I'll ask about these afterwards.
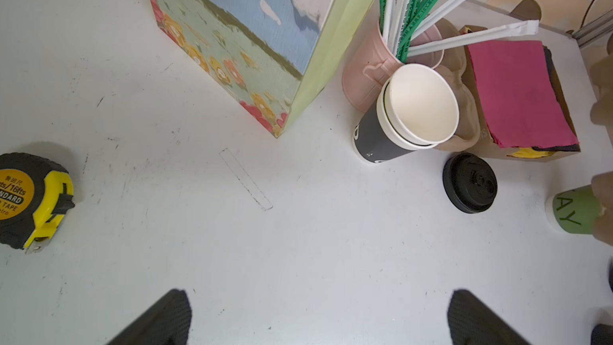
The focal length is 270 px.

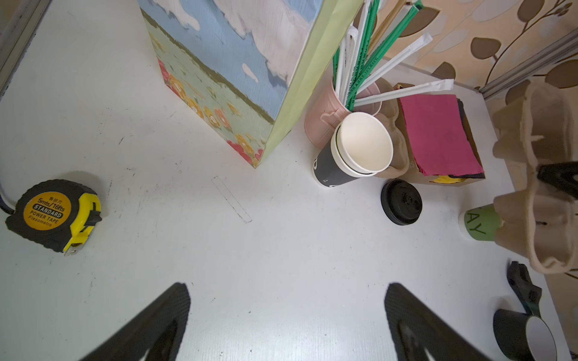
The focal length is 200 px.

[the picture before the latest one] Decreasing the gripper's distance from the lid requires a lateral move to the right.
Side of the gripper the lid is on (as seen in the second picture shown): right
